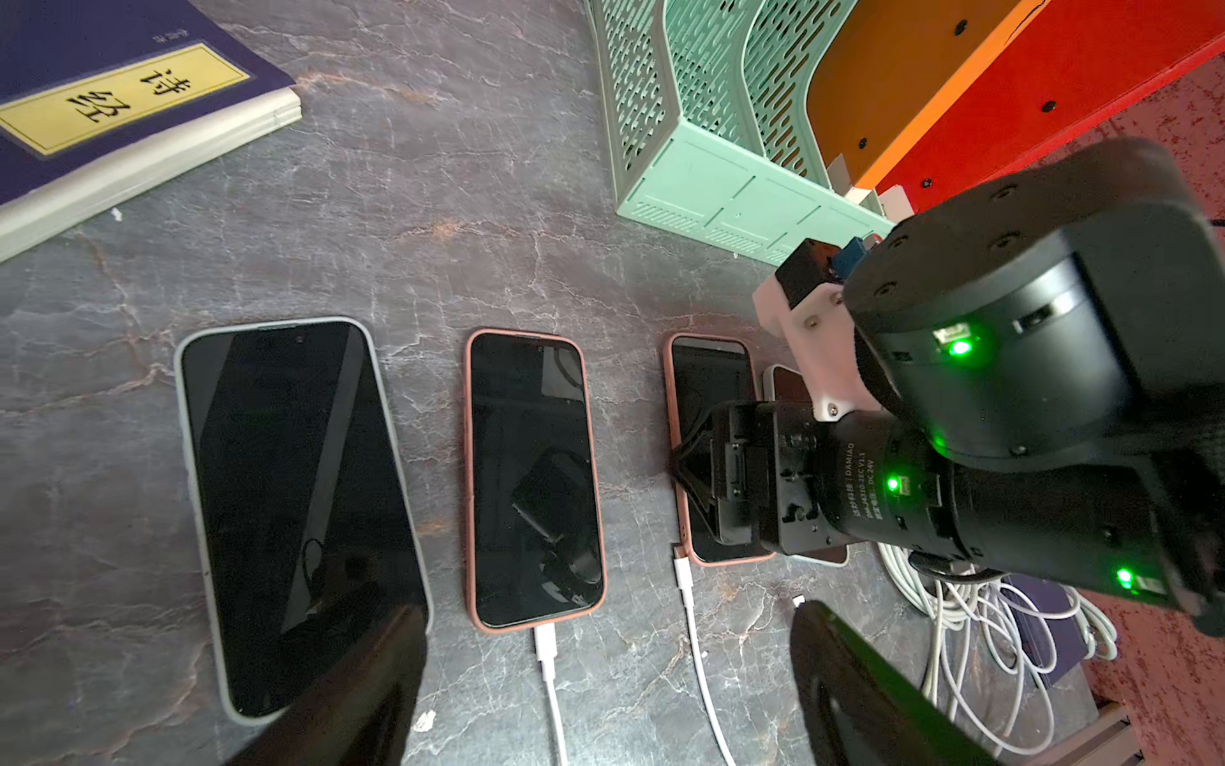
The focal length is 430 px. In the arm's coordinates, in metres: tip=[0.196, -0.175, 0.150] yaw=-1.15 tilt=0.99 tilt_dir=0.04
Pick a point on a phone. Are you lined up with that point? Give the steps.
Phone: pixel (304, 522)
Spot straight below the gripper: (464, 603)
Offset right in the image ≈ -0.072 m
Offset up in the image ≈ 0.031 m
Image right, in the arm's axes = (cos(yaw), sin(yaw)) = (cos(-1.15), sin(-1.15)) = (0.408, -0.913)
Image up, in the arm's axes = (-sin(yaw), cos(yaw)) = (0.913, 0.408)
Move = offset right × image right + offset up × image up = -0.072 × (0.408, -0.913) + 0.031 × (0.913, 0.408) = (-0.001, 0.078) m
New position = tip + move = (0.196, -0.175) + (-0.001, 0.078) = (0.195, -0.097) m
Length of the move = √((-0.001)² + 0.078²) = 0.078 m
Lined up (within 0.02 m)? 0.078 ≥ 0.02, so no
